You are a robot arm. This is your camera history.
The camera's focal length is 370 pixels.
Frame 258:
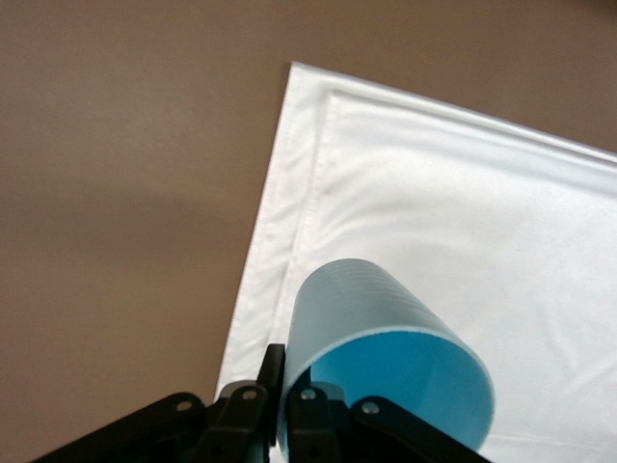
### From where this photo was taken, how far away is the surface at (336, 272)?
~19.8 centimetres

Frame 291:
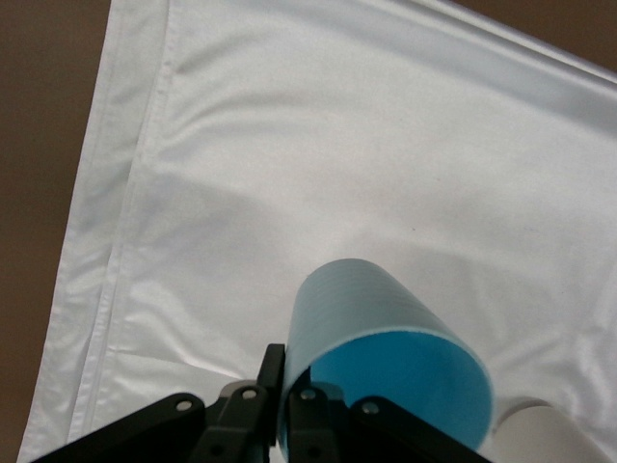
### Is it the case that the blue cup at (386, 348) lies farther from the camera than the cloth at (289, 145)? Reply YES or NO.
NO

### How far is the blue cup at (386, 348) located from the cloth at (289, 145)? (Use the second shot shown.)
~17.9 centimetres

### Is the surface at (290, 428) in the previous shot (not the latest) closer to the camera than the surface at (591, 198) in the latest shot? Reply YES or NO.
YES

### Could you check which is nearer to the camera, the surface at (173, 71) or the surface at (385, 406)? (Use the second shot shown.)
the surface at (385, 406)

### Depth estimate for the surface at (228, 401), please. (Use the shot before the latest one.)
~11.5 centimetres

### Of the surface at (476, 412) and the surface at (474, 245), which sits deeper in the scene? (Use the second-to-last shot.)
the surface at (474, 245)

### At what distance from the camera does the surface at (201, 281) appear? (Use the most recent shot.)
~33.5 centimetres

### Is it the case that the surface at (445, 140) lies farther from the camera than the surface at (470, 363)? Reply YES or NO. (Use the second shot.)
YES

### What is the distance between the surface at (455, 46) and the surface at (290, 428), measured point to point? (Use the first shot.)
~38.7 centimetres

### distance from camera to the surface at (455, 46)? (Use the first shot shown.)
~36.5 centimetres

